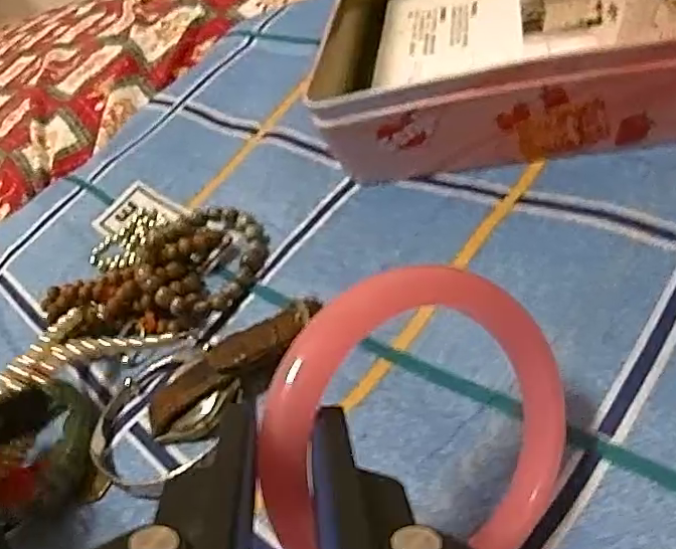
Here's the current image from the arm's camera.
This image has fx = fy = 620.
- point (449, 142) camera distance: 24cm
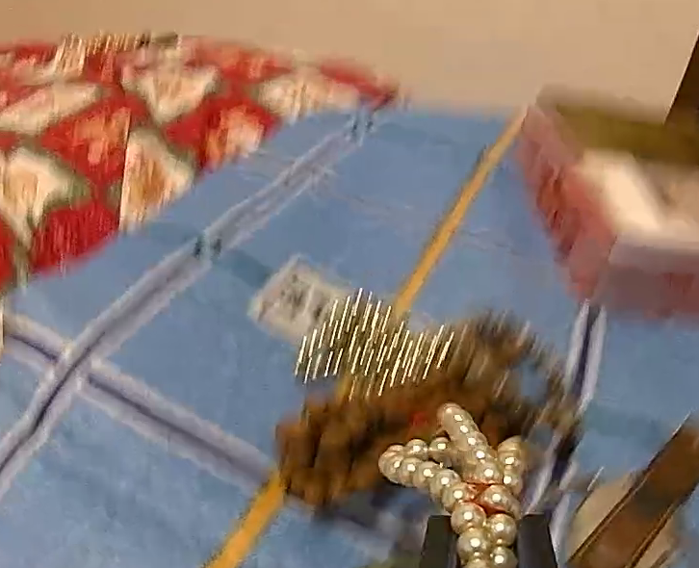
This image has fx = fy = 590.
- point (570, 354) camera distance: 23cm
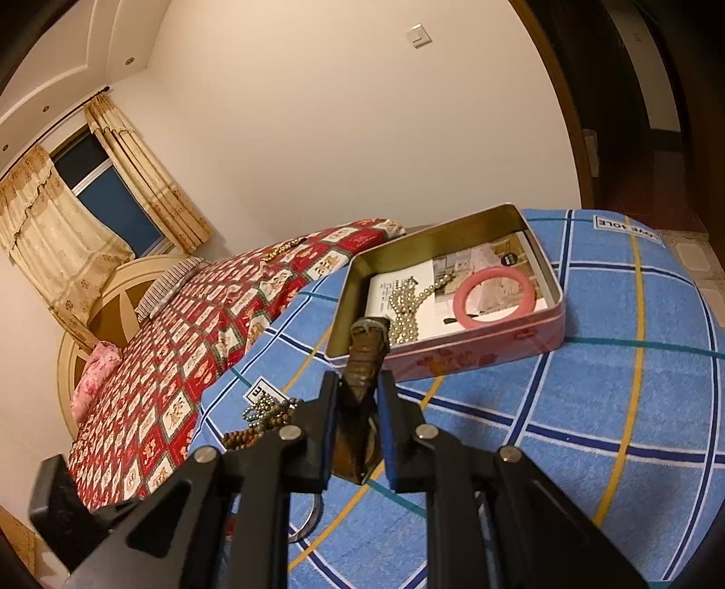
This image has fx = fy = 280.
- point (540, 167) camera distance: 88cm
